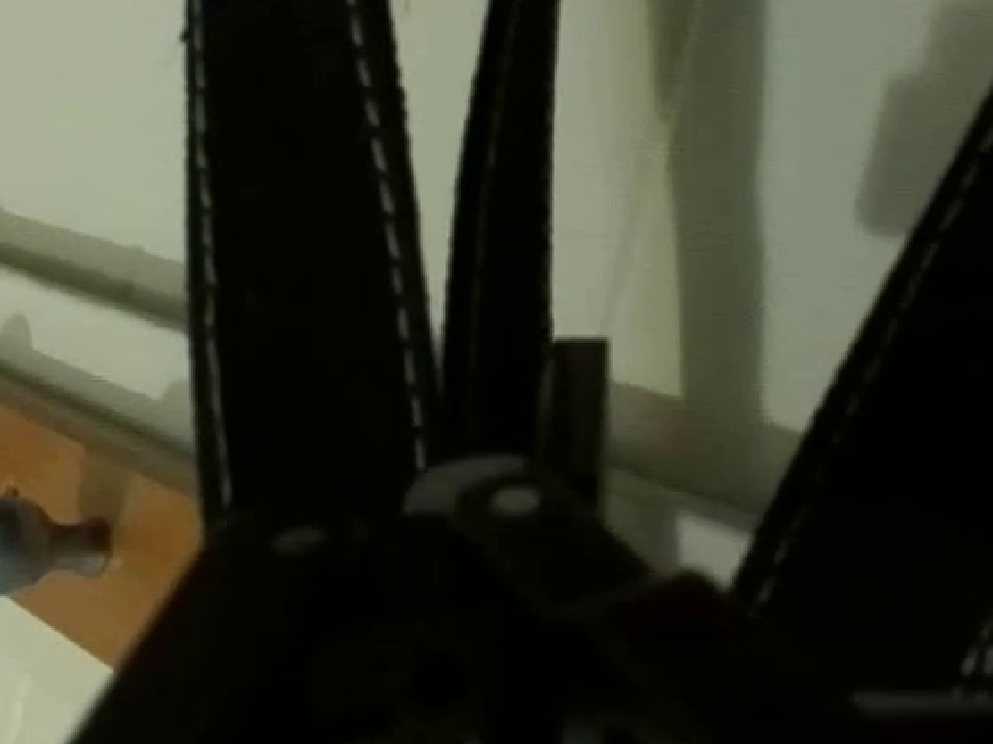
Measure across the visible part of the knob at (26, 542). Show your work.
Actual size ≈ 1.7 cm
Edge pixels: (17, 495), (35, 580)
Apparent size = √((35 - 17)² + (580 - 495)²) = 87 px
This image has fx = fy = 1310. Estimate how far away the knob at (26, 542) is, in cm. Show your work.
Distance = focal length · actual size / apparent size = 1310 · 1.7 / 87 = 25.6 cm
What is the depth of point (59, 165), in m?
0.391
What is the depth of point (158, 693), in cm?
9.3
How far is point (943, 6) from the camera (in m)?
0.227
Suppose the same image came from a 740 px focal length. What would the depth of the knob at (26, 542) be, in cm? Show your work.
Distance = focal length · actual size / apparent size = 740 · 1.7 / 87 = 14.5 cm
